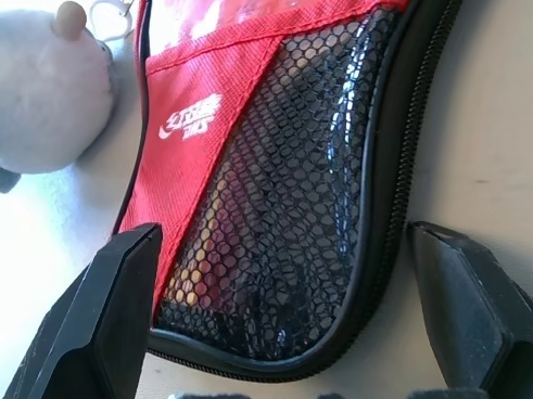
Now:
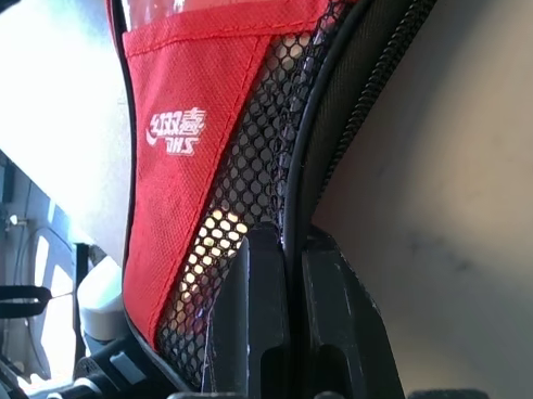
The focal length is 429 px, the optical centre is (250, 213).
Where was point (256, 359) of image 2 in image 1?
on the gripper
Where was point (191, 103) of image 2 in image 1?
moved
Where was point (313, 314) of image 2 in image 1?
on the gripper
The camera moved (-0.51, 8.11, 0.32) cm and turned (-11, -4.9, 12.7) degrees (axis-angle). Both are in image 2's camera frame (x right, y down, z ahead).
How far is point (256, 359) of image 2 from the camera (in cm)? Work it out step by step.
Same point in image 1: it moves with the camera, so can't triangulate
Depth by eye ~ 7.8 cm
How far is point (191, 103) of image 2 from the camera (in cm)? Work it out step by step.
Same point in image 1: it moved, so can't triangulate
Depth by eye ~ 14.8 cm
